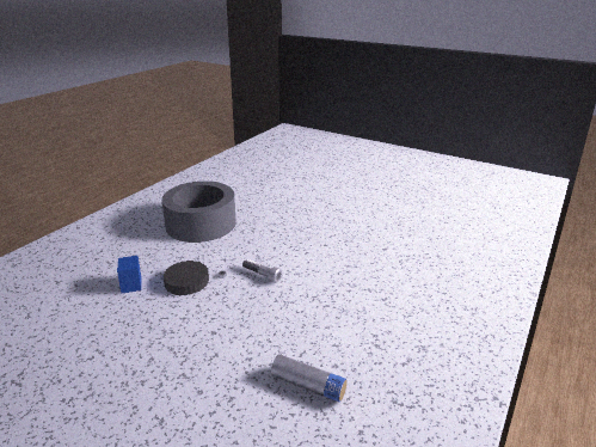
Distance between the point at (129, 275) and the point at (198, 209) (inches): 5
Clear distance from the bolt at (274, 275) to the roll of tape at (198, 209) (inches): 3
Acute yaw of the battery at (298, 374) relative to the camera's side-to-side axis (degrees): 26
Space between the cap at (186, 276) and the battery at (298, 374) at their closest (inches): 6
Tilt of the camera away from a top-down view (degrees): 60
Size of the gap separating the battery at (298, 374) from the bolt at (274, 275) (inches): 5
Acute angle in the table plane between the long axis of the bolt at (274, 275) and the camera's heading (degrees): 57
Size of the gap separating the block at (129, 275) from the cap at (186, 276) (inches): 1
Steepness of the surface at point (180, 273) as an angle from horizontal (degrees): 0
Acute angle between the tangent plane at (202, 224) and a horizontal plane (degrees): 90
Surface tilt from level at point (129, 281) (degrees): 90
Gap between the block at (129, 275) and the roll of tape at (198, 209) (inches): 4
